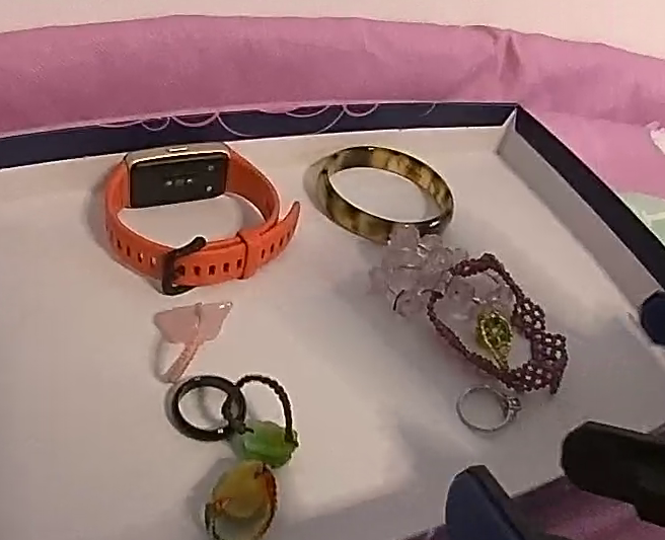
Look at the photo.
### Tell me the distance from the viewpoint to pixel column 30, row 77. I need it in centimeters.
26.7 cm.

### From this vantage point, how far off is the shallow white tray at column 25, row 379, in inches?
6.7 in.

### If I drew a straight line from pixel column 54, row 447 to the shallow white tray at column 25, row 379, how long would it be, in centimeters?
2.6 cm.

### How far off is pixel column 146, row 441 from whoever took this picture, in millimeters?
166 mm.

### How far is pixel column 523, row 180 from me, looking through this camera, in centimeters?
32.2 cm.

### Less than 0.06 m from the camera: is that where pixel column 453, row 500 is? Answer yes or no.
No.

